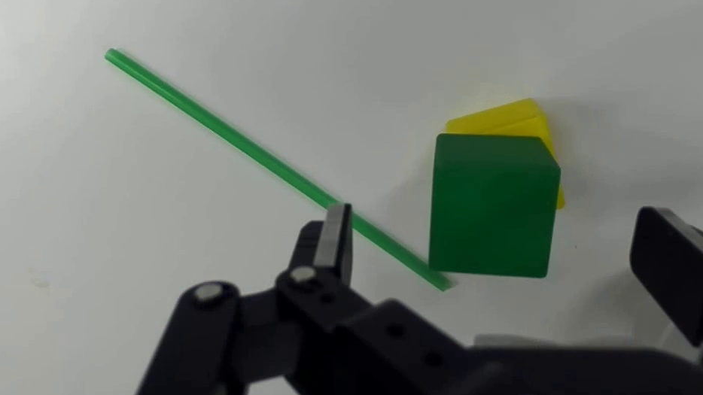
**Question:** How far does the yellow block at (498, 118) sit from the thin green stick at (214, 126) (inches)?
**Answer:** 6.6 in

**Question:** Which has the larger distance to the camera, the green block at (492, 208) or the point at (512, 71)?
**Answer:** the point at (512, 71)

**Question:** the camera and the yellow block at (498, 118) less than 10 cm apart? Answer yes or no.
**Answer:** no

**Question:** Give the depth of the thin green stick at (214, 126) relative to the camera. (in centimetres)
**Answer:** 31.6 cm

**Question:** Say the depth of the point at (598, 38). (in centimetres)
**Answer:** 26.0 cm

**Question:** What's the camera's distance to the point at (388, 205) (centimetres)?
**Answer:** 31.8 cm

